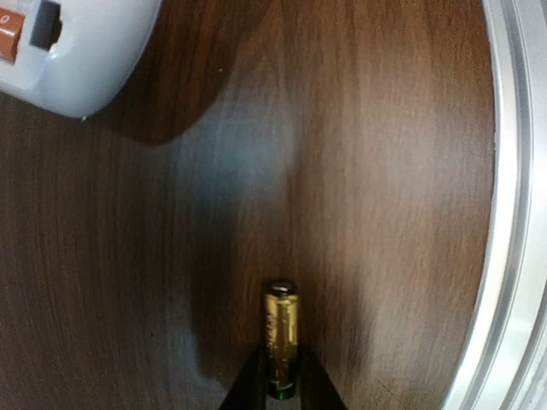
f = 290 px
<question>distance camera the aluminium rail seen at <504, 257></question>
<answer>~87 mm</answer>
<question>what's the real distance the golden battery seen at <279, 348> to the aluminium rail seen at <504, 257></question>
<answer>~91 mm</answer>
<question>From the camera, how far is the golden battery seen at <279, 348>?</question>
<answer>~87 mm</answer>
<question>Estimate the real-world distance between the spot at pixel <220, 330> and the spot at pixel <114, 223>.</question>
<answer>~54 mm</answer>
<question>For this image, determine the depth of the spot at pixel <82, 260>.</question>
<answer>~94 mm</answer>
